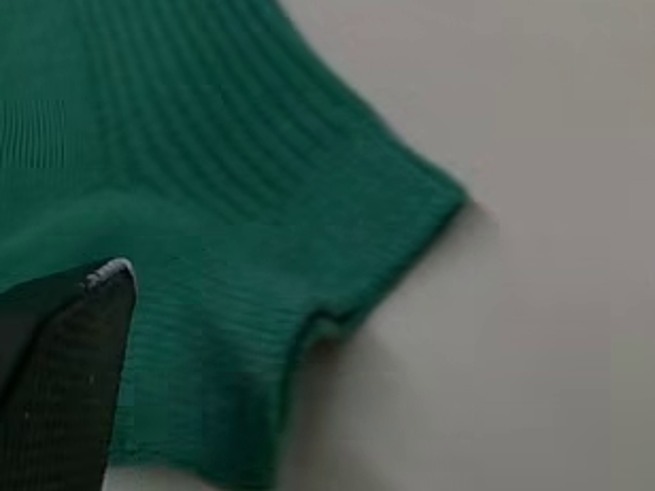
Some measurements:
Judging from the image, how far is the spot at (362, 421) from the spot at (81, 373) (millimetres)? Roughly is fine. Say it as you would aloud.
fifty-four millimetres
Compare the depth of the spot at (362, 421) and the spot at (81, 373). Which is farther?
the spot at (362, 421)
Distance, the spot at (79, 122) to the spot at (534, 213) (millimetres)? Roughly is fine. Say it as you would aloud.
eighty-six millimetres
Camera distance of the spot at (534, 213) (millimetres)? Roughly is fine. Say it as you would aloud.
one hundred thirty-six millimetres
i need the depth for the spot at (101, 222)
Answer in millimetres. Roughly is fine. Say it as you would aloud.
one hundred forty-five millimetres
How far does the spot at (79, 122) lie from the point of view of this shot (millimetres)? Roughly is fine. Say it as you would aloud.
one hundred fifty-seven millimetres
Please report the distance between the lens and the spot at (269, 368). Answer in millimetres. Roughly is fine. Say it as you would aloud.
one hundred twenty-nine millimetres
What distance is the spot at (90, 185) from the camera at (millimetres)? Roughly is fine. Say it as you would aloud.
one hundred fifty-one millimetres
